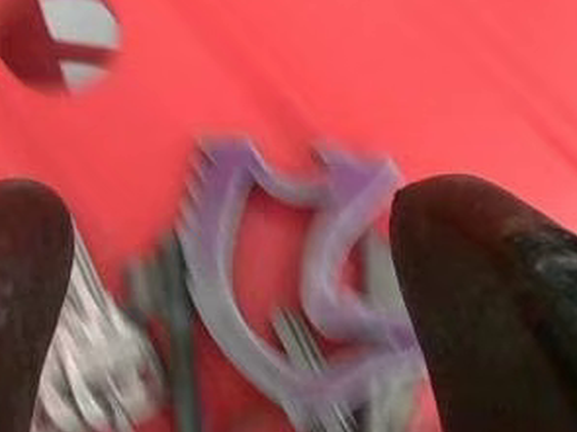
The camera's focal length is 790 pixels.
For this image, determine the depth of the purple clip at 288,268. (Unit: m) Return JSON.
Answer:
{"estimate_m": 0.164}
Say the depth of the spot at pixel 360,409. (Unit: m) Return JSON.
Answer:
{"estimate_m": 0.150}
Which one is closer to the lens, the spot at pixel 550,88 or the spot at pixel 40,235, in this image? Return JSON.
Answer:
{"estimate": "spot at pixel 40,235"}
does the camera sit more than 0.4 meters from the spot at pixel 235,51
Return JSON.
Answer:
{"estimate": false}
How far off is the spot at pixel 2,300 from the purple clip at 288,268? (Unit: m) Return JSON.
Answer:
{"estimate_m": 0.097}
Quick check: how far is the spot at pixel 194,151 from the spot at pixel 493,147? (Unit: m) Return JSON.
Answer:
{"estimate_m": 0.063}
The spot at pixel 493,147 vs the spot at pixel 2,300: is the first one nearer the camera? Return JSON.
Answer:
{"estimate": false}
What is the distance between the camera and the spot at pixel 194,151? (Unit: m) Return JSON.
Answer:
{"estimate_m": 0.166}
